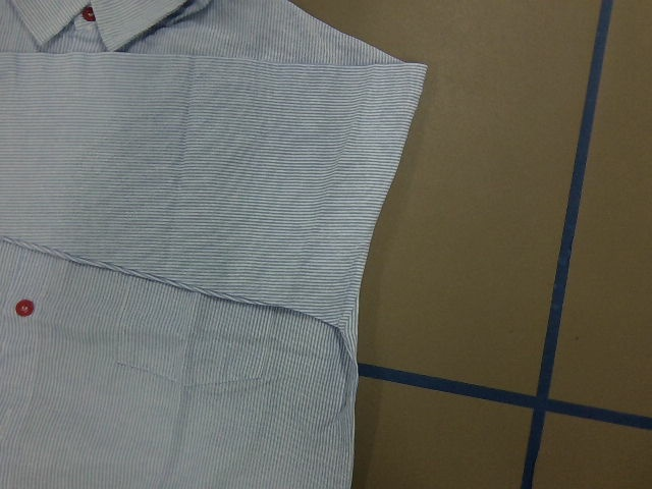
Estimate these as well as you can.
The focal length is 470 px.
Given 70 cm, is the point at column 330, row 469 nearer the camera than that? yes
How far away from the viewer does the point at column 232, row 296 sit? Around 36.3 cm.
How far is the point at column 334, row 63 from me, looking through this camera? The depth is 38.9 cm.
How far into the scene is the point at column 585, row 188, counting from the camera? Looks like 39.3 cm.
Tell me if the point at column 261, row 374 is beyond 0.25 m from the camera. yes
